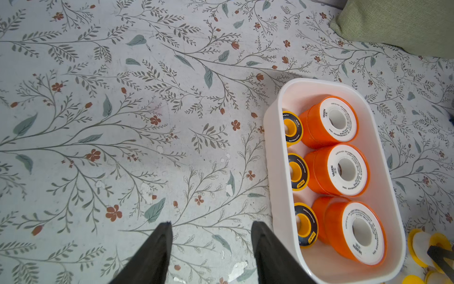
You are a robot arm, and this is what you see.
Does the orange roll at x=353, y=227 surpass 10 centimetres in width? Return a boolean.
False
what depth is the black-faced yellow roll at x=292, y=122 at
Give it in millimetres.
~266 millimetres
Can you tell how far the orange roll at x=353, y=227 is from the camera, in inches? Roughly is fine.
~9 inches
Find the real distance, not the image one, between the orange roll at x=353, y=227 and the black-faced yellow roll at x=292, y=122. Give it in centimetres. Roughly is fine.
~16 centimetres
